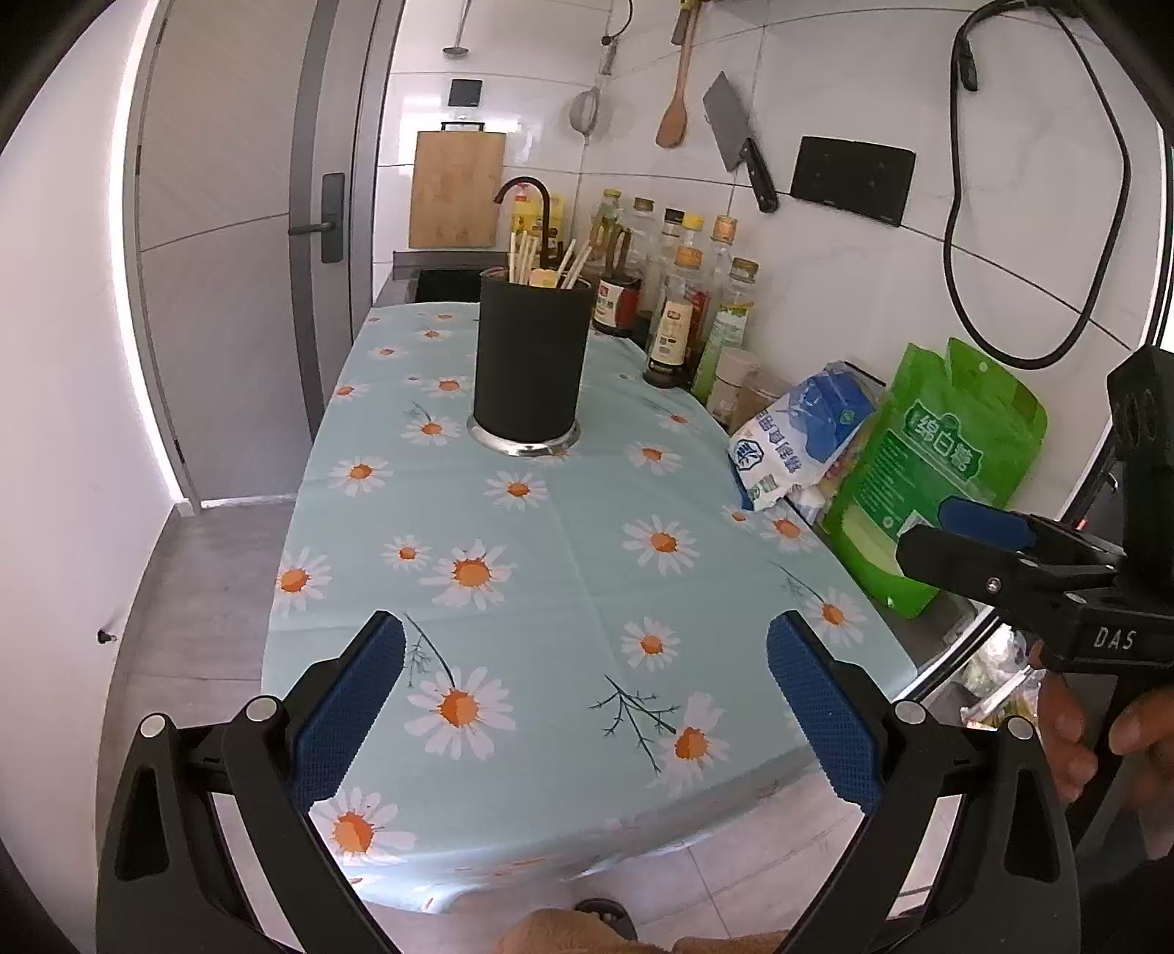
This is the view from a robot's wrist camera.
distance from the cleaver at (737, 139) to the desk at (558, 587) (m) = 0.644
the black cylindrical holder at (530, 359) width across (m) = 0.101
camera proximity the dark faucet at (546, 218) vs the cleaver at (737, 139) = cleaver
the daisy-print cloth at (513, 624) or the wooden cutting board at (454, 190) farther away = wooden cutting board
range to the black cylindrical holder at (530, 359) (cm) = 38.7
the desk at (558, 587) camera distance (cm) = 31.4
